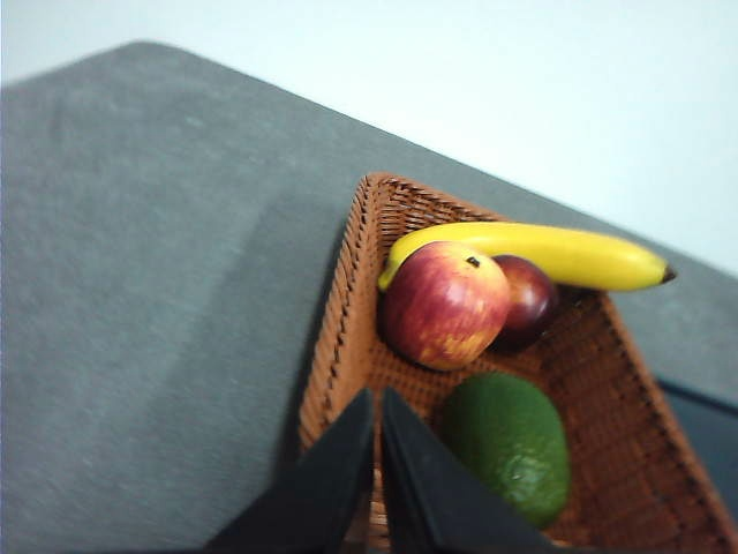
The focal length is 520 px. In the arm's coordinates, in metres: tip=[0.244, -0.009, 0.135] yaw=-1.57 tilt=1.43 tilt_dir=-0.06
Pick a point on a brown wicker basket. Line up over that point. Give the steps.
Brown wicker basket: at (347, 300)
Spot straight below the gripper: below the picture
Gap right in the picture ≈ 0.003 m
Gap up in the picture ≈ 0.119 m
Picture right, in the arm's axes = (cos(yaw), sin(yaw)) = (cos(-1.57), sin(-1.57)) = (0.001, -1.000)
Picture up, in the arm's axes = (-sin(yaw), cos(yaw)) = (1.000, 0.001)
Move = gap right × picture right + gap up × picture up = 0.003 × (0.001, -1.000) + 0.119 × (1.000, 0.001) = (0.119, -0.003) m
Goal = tip + move = (0.244, -0.009) + (0.119, -0.003) = (0.363, -0.012) m
Length of the move = √(0.119² + (-0.003)²) = 0.119 m
Lined up already (within 0.02 m)? 0.119 ≥ 0.02, so no
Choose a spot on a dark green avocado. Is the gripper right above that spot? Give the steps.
Dark green avocado: at (507, 446)
Spot straight below the gripper: below the picture
Gap right in the picture ≈ 0.080 m
Gap up in the picture ≈ 0.063 m
Picture right, in the arm's axes = (cos(yaw), sin(yaw)) = (cos(-1.57), sin(-1.57)) = (0.001, -1.000)
Picture up, in the arm's axes = (-sin(yaw), cos(yaw)) = (1.000, 0.001)
Move = gap right × picture right + gap up × picture up = 0.080 × (0.001, -1.000) + 0.063 × (1.000, 0.001) = (0.063, -0.080) m
Goal = tip + move = (0.244, -0.009) + (0.063, -0.080) = (0.307, -0.089) m
Length of the move = √(0.063² + (-0.080)²) = 0.102 m
Lined up (within 0.02 m)? 0.102 ≥ 0.02, so no
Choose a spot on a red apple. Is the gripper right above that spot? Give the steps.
Red apple: at (446, 302)
Spot straight below the gripper: below the picture
Gap right in the picture ≈ 0.058 m
Gap up in the picture ≈ 0.148 m
Picture right, in the arm's axes = (cos(yaw), sin(yaw)) = (cos(-1.57), sin(-1.57)) = (0.001, -1.000)
Picture up, in the arm's axes = (-sin(yaw), cos(yaw)) = (1.000, 0.001)
Move = gap right × picture right + gap up × picture up = 0.058 × (0.001, -1.000) + 0.148 × (1.000, 0.001) = (0.148, -0.058) m
Goal = tip + move = (0.244, -0.009) + (0.148, -0.058) = (0.392, -0.067) m
Length of the move = √(0.148² + (-0.058)²) = 0.159 m
Lined up (within 0.02 m)? 0.159 ≥ 0.02, so no
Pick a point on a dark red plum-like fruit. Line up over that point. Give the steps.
Dark red plum-like fruit: at (529, 300)
Spot straight below the gripper: below the picture
Gap right in the picture ≈ 0.125 m
Gap up in the picture ≈ 0.195 m
Picture right, in the arm's axes = (cos(yaw), sin(yaw)) = (cos(-1.57), sin(-1.57)) = (0.001, -1.000)
Picture up, in the arm's axes = (-sin(yaw), cos(yaw)) = (1.000, 0.001)
Move = gap right × picture right + gap up × picture up = 0.125 × (0.001, -1.000) + 0.195 × (1.000, 0.001) = (0.195, -0.125) m
Goal = tip + move = (0.244, -0.009) + (0.195, -0.125) = (0.439, -0.134) m
Length of the move = √(0.195² + (-0.125)²) = 0.232 m
Lined up already (within 0.02 m)? 0.232 ≥ 0.02, so no
